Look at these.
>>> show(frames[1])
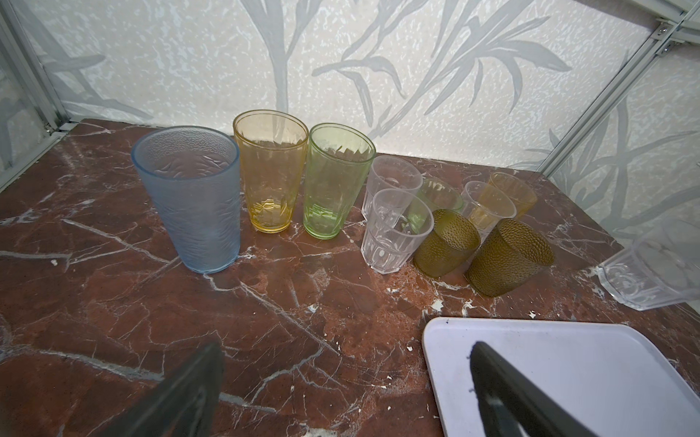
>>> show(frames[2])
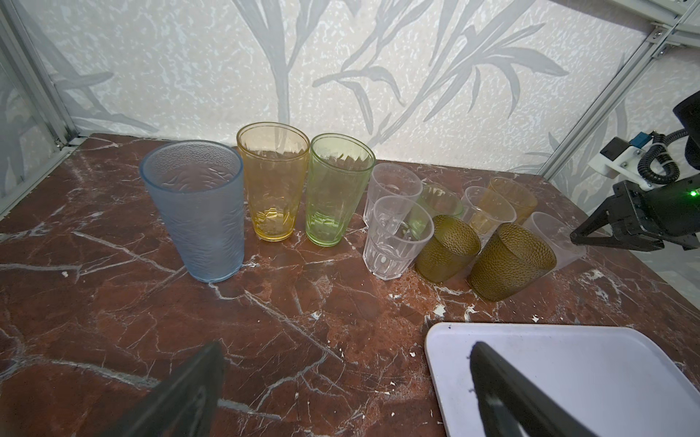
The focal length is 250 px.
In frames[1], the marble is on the left.
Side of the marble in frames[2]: left.
